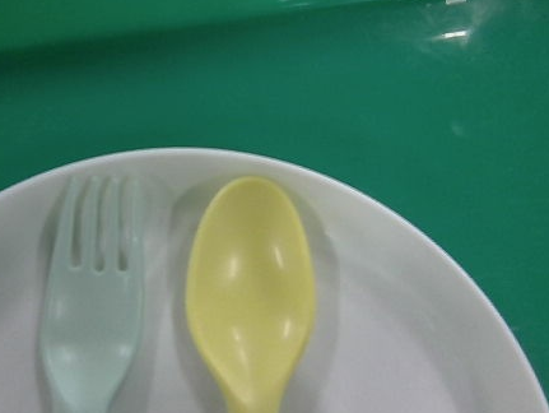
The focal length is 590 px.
Q: Depth of the pale-yellow spoon from the viewer, in inches? Not visible? Then just say "N/A".
A: 6.0 inches
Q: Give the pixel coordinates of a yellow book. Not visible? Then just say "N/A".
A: N/A
Q: Could you estimate how far the white plate at (419, 375) is from the camera, in inches? Not visible? Then just say "N/A".
A: 6.3 inches
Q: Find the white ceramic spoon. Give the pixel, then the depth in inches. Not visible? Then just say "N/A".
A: N/A
Q: Range to the green tray at (330, 82), in inches? Not visible? Then just say "N/A".
A: 6.8 inches
